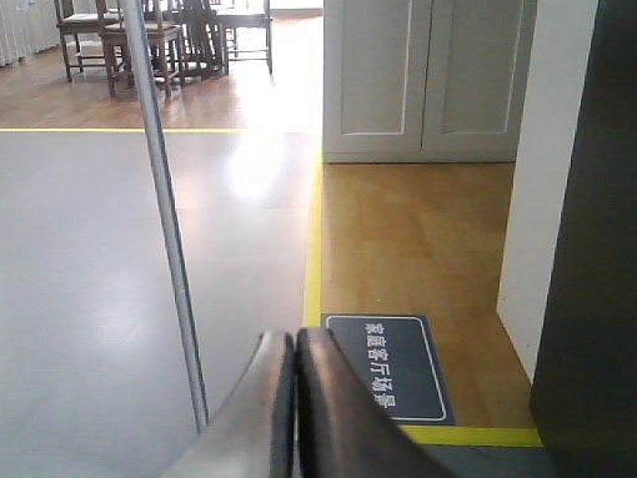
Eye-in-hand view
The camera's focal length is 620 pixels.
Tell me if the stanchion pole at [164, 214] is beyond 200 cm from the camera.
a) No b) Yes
a
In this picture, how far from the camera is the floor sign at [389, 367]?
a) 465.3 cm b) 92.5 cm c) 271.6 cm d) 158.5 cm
d
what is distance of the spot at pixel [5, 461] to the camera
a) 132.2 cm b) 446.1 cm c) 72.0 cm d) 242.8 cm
a
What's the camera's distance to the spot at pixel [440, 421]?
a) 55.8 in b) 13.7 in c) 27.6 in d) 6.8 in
a
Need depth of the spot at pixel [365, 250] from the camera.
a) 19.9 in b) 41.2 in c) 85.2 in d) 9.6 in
c
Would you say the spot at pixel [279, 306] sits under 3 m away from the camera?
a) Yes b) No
a
